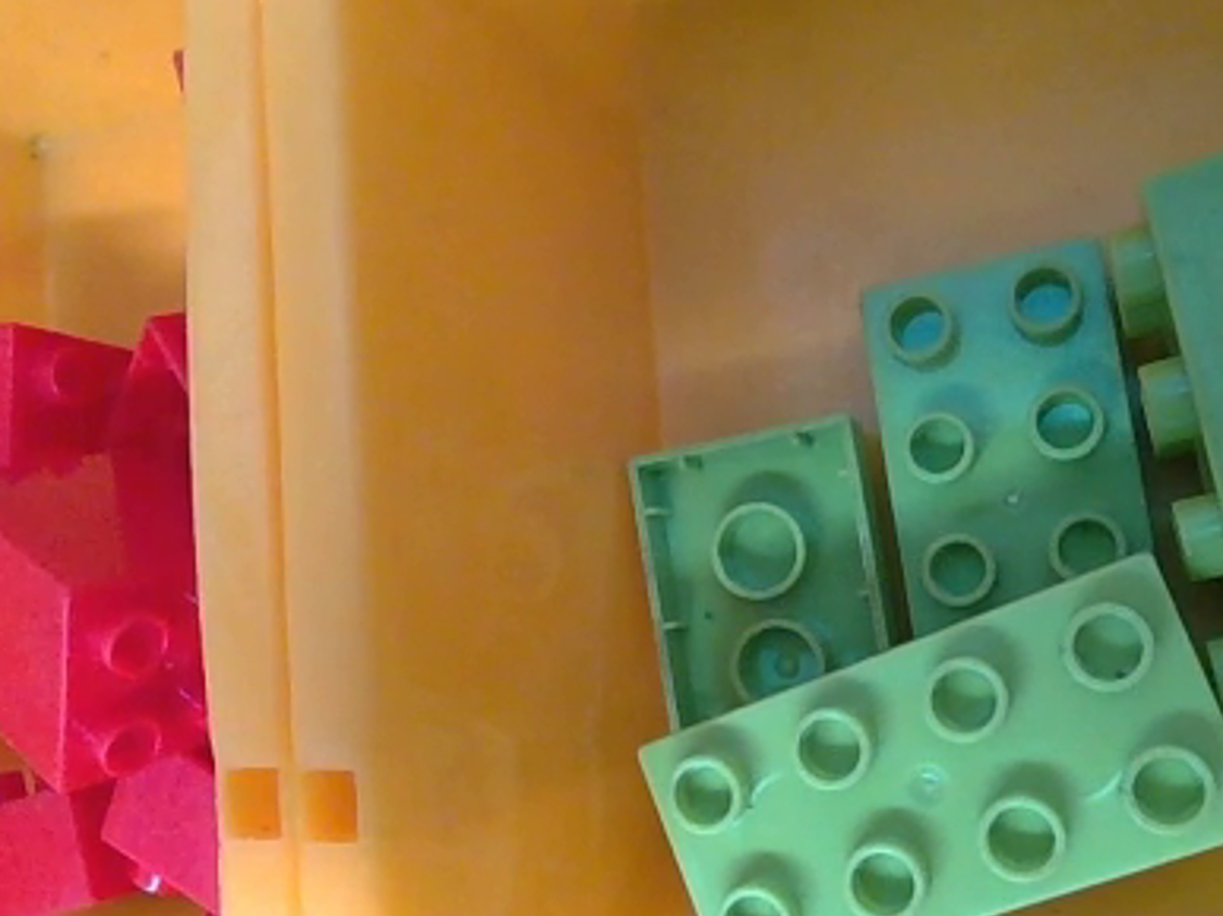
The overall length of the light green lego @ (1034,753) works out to 62 mm.
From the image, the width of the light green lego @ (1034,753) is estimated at 31 mm.
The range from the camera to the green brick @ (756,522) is 170 mm.
